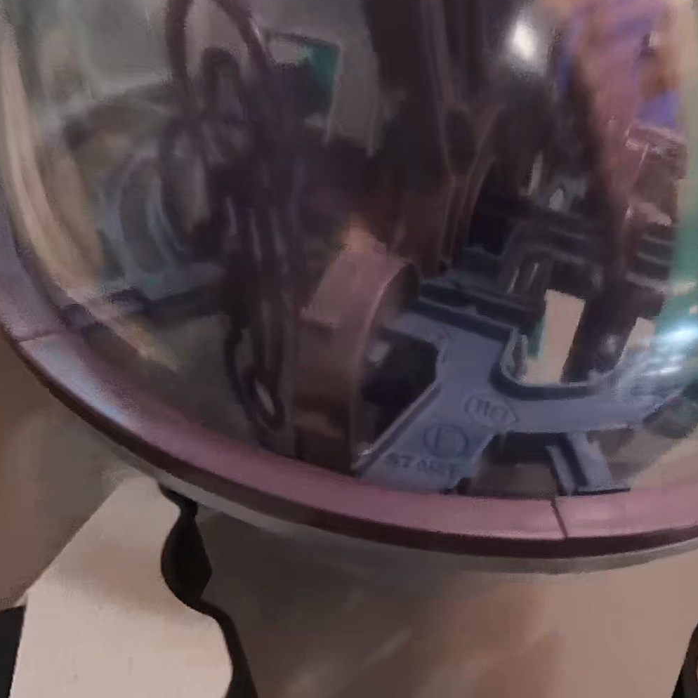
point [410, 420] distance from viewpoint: 0.06 m
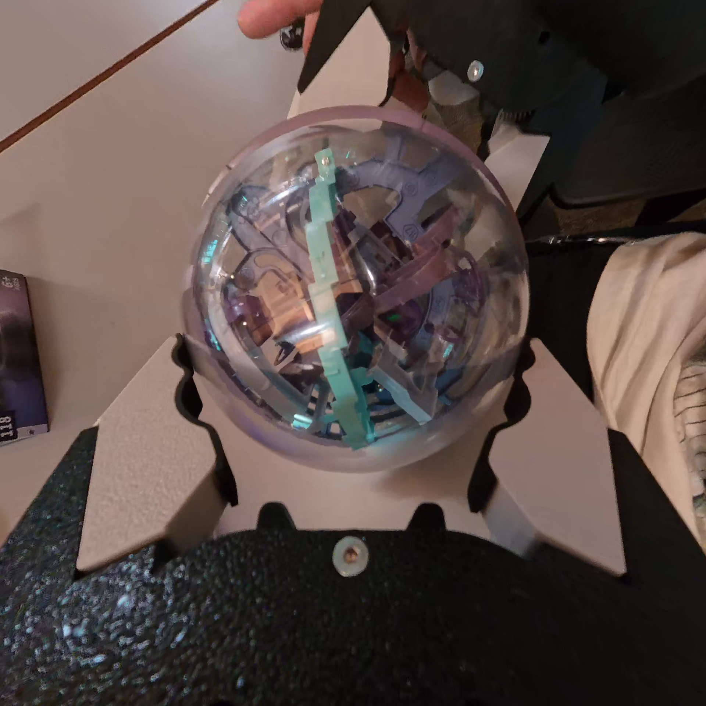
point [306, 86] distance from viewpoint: 0.13 m
